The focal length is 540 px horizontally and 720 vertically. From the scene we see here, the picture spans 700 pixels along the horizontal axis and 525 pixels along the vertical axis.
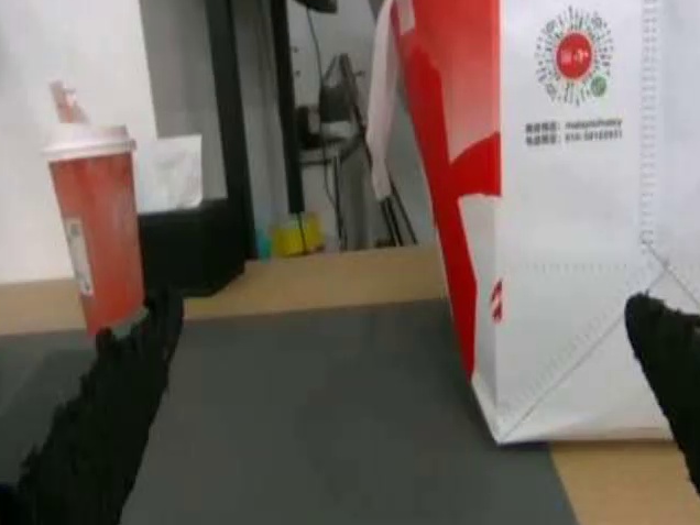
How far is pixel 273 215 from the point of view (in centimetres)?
146.9

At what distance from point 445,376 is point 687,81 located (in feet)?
0.831

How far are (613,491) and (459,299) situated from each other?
144 mm

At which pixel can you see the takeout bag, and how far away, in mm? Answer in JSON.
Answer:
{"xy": [668, 165], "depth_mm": 328}

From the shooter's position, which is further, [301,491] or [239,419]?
[239,419]

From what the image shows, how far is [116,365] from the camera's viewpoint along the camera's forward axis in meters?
0.093

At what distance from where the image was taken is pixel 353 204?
2719mm

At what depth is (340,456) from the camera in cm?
39.0

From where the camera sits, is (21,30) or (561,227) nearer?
(561,227)

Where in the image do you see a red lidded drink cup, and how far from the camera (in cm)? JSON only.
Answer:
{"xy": [96, 231], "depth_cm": 54.2}

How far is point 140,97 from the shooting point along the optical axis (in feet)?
3.130

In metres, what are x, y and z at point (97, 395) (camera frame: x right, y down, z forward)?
(-0.041, 0.016, 0.087)

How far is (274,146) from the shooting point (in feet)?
5.123

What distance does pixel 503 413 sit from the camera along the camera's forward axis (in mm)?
367

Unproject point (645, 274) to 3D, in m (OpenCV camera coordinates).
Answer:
(0.189, 0.006, 0.336)

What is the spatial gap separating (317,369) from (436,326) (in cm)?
14.4

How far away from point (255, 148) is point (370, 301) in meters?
0.731

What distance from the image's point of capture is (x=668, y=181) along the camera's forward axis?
32.8cm

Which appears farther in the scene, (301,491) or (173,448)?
(173,448)
